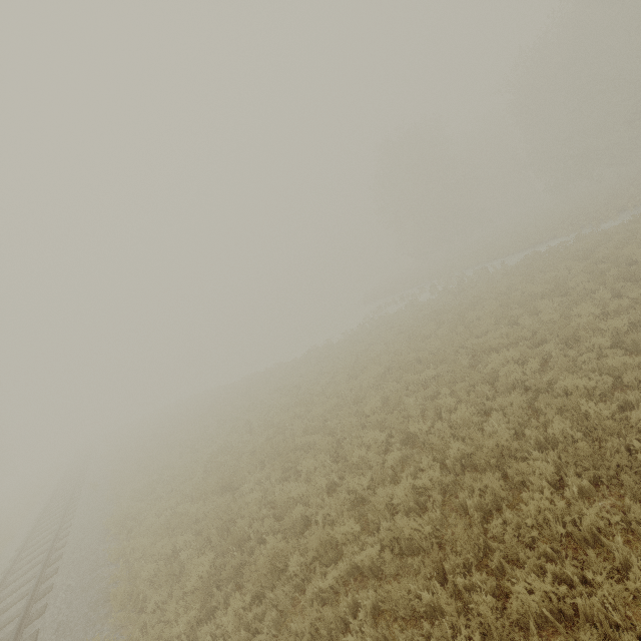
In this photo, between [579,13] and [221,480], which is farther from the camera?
[579,13]

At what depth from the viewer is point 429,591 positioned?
4.68m

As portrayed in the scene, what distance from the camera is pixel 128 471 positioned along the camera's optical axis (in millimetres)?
21188

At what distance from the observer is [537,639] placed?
3.48m

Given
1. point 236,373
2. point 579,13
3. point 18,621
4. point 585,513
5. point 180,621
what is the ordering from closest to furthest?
point 585,513, point 180,621, point 18,621, point 579,13, point 236,373

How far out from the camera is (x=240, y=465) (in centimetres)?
1248

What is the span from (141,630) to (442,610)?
652 centimetres

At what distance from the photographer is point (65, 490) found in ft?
75.3

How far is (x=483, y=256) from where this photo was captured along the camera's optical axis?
30.0 metres

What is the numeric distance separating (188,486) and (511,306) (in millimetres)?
15255

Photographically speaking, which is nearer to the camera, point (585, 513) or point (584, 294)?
point (585, 513)

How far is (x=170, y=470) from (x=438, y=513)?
1412 centimetres

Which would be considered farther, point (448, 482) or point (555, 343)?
point (555, 343)

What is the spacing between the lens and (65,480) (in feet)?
90.0

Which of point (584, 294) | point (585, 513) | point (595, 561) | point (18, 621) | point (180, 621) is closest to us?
point (595, 561)

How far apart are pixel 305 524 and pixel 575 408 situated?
6.28m

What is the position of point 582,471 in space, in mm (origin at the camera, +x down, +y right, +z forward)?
(2442, 4242, 5191)
